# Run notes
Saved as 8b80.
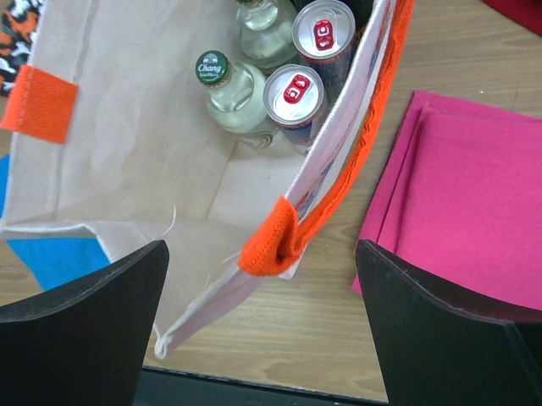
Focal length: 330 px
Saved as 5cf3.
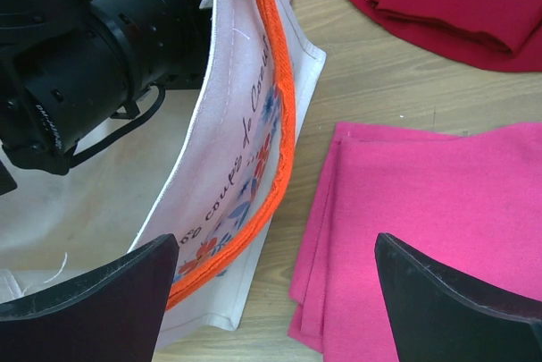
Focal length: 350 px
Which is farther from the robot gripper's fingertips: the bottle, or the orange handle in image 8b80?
The bottle
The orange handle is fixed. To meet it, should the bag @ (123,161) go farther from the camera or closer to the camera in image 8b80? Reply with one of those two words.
Closer
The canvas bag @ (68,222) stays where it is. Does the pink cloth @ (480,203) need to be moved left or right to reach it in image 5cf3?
Left
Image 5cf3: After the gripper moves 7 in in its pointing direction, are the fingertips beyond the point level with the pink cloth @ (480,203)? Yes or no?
Yes
